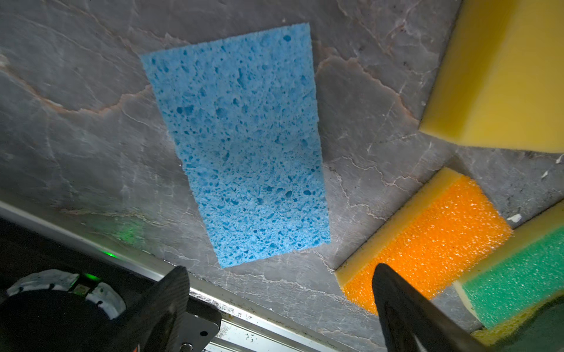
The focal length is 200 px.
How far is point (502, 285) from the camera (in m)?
0.163
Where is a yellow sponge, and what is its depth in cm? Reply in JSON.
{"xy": [496, 104], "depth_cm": 9.5}
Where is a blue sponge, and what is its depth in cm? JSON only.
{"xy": [233, 88], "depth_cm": 9.4}
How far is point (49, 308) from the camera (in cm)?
11.6
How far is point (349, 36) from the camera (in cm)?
10.6
